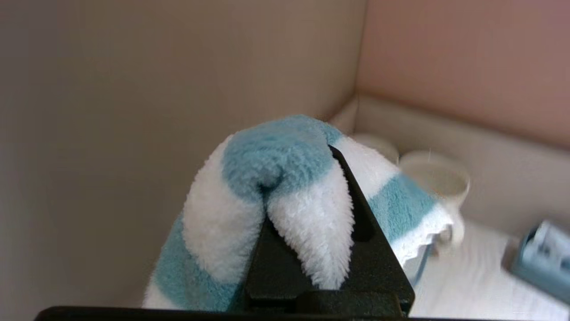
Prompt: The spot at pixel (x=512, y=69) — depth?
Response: Looks like 32.7 cm.

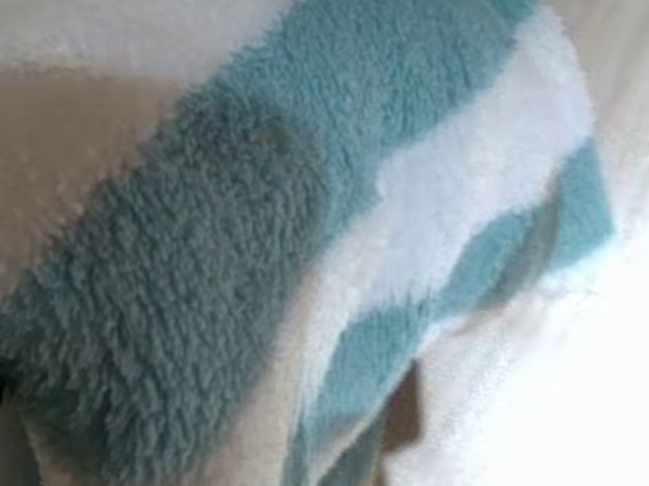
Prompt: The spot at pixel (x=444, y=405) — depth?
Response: Looks like 30.3 cm.

